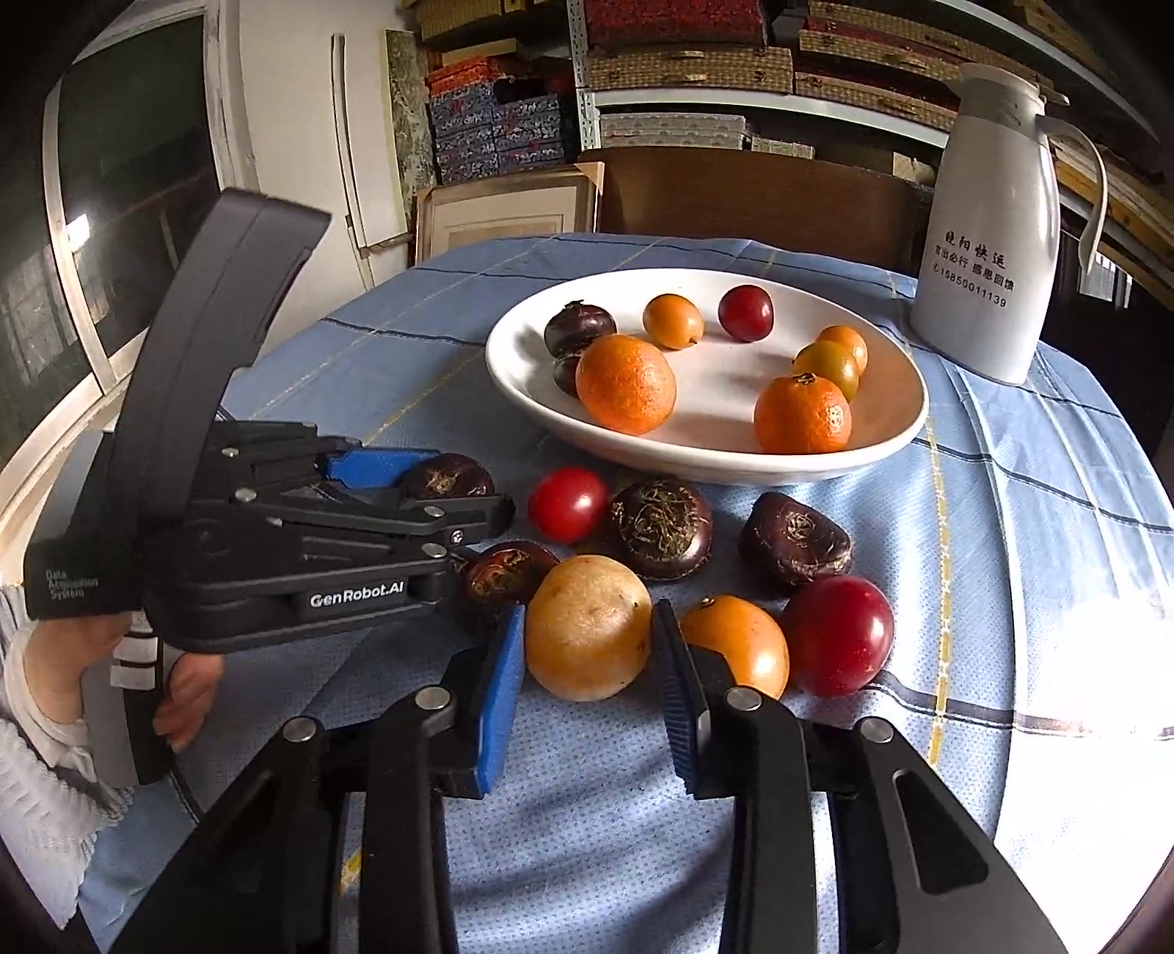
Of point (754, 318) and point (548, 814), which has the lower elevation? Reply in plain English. The one that's lower is point (548, 814).
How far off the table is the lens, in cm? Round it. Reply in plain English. The camera is 14 centimeters above the table.
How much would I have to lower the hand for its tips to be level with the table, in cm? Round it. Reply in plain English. The tool tip's height over the table is 2 centimeters.
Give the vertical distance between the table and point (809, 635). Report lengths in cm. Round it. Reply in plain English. Relative to the table, the height of point (809, 635) is 3 centimeters.
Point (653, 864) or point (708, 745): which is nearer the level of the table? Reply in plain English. The one that's lower is point (653, 864).
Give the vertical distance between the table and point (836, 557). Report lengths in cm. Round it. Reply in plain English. Measured up from the table, point (836, 557) is at 2 centimeters.
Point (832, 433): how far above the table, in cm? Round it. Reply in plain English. Point (832, 433) is 4 centimeters above the table.
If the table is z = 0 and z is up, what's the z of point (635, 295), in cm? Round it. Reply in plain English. Relative to the table, the height of point (635, 295) is 2 centimeters.
